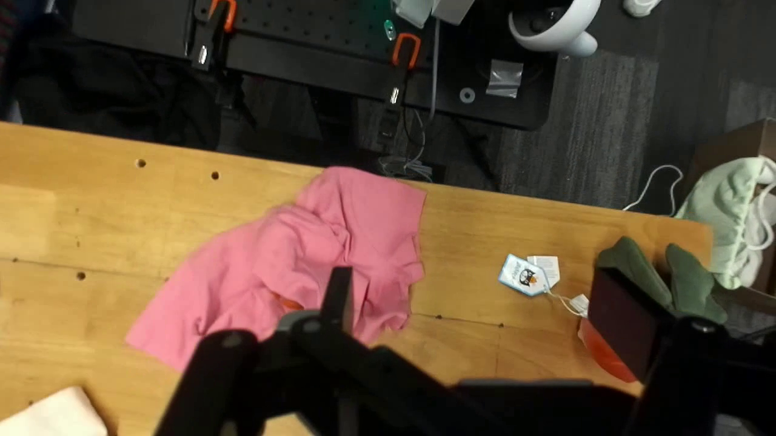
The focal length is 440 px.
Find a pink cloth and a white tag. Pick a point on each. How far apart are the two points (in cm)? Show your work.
Pink cloth: pixel (348, 224), depth: about 47.0 cm
White tag: pixel (545, 262), depth: about 48.7 cm
Difference across the image: about 21.8 cm
Depth difference = 48.7 - 47.0 = 1.7 cm
Total distance = sqrt(difference across the image^2 + depth difference^2) = sqrt(21.8^2 + 1.7^2) = 21.9 cm
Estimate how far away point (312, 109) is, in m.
1.412
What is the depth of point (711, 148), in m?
1.386
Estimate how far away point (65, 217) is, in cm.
47.5
